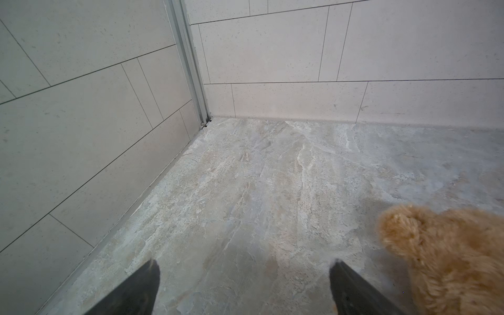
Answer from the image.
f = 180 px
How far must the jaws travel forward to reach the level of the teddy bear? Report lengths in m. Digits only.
0.030

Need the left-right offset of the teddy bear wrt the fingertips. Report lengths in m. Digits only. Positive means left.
-0.156

